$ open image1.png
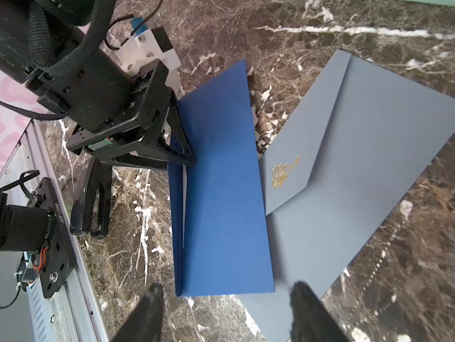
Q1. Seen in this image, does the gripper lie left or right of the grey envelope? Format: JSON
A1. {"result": "left"}

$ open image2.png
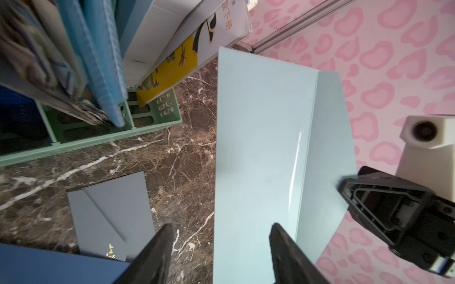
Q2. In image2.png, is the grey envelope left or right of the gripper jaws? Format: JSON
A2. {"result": "left"}

